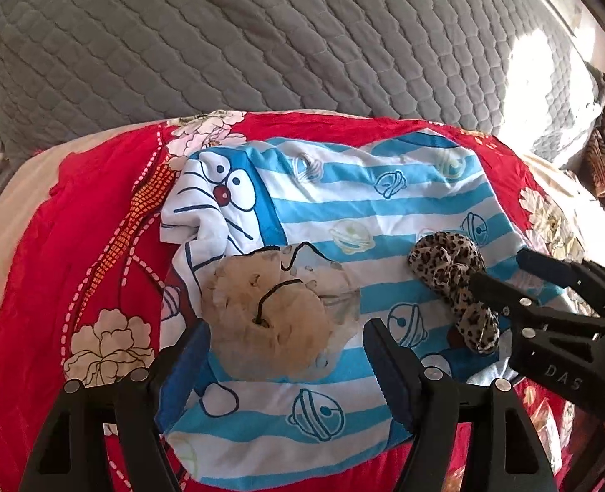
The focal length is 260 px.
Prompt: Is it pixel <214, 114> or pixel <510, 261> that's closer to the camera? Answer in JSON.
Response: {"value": "pixel <510, 261>"}

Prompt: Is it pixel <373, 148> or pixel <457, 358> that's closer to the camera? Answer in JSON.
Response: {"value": "pixel <457, 358>"}

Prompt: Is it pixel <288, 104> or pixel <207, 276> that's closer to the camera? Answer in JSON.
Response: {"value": "pixel <207, 276>"}

